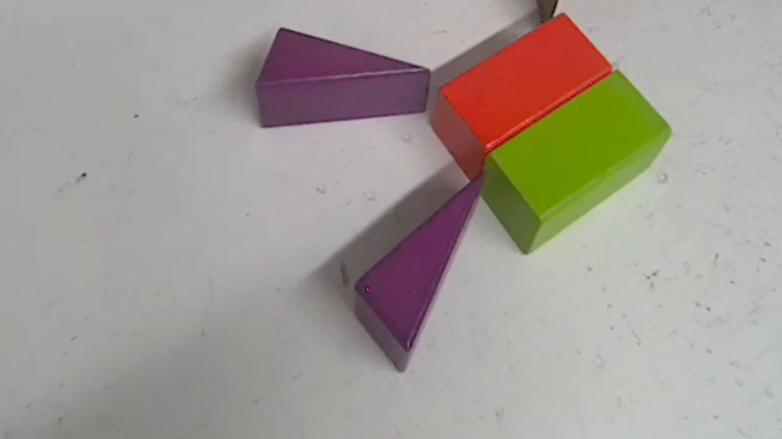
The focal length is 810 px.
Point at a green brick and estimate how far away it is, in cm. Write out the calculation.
Pixel: (600, 139)
Endpoints: (496, 213), (648, 103)
Span in pixels = √((648 - 496)² + (213 - 103)²) = 188 px
True span ≈ 6.6 cm
Distance = focal length · true span / span in pixels = 810 · 6.6 / 188 = 28.4 cm
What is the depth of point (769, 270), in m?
0.290
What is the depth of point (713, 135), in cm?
31.7
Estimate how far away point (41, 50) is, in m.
0.329
